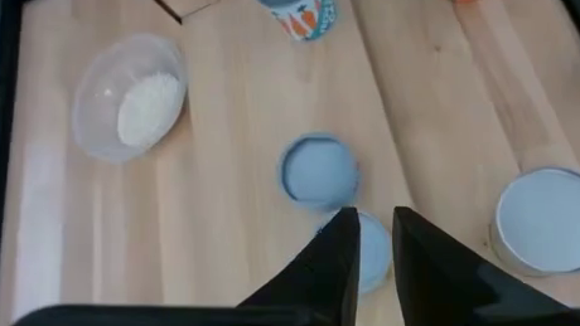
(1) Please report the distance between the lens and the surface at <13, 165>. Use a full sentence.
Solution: The distance from the camera to the surface at <13, 165> is 60.6 cm.
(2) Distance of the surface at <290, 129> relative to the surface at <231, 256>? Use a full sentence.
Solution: The direct distance between the surface at <231, 256> and the surface at <290, 129> works out to 12.9 cm.
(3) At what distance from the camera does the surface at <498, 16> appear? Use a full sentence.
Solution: Relative to the camera, the surface at <498, 16> sits at a depth of 38.6 cm.
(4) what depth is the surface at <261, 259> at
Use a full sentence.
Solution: Measured from the camera, the surface at <261, 259> is 36.6 cm away.
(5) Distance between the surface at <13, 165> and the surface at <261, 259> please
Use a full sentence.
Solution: The 3D distance between the surface at <13, 165> and the surface at <261, 259> comes to 43.7 cm.
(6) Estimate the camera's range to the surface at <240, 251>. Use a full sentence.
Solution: The estimated depth of the surface at <240, 251> from the camera is 37.7 cm.
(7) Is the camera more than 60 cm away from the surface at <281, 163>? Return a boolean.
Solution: False
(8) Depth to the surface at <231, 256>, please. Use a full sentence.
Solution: Seen from the camera, the surface at <231, 256> lies at a depth of 37.9 cm.
